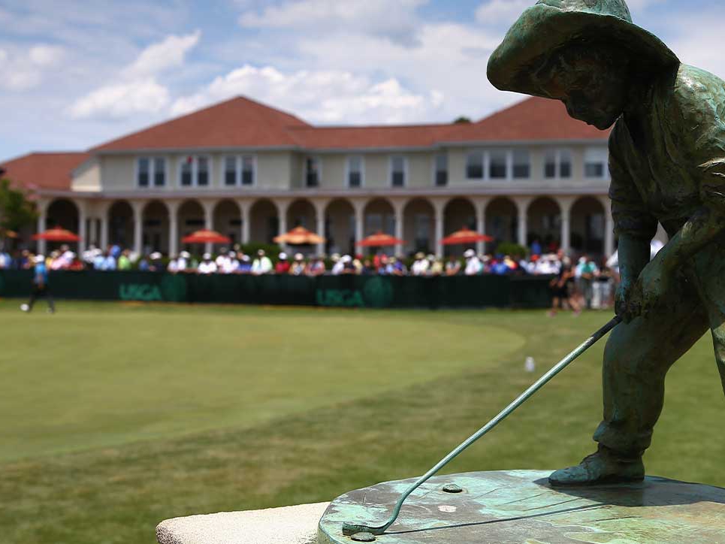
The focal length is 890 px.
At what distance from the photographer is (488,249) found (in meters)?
50.9

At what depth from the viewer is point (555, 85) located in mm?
3358

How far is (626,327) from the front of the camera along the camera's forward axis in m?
3.69

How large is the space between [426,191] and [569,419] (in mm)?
40409

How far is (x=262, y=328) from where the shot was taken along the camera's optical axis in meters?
19.1

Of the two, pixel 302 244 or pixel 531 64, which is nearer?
pixel 531 64

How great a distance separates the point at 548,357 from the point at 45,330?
10408 mm

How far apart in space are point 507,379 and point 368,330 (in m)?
7.60

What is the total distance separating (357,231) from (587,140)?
1395 cm

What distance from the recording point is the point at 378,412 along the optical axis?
9094 mm

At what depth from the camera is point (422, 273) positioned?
2866cm

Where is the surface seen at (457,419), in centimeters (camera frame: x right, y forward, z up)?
(92, 865, -143)

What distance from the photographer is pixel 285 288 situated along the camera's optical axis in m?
27.4

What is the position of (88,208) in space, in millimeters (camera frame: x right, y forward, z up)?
(-16988, 54791, 3933)

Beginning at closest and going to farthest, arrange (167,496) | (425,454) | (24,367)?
1. (167,496)
2. (425,454)
3. (24,367)

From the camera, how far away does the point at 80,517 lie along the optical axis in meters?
5.51

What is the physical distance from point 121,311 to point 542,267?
13.0 meters

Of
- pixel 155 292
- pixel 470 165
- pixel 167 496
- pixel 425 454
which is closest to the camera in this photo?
pixel 167 496

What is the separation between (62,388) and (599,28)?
8952 mm

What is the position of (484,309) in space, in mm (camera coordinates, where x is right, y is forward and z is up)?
(3459, 25327, -1052)

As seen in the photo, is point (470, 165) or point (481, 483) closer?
point (481, 483)

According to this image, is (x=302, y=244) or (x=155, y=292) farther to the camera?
(x=302, y=244)

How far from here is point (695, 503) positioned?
3584 millimetres
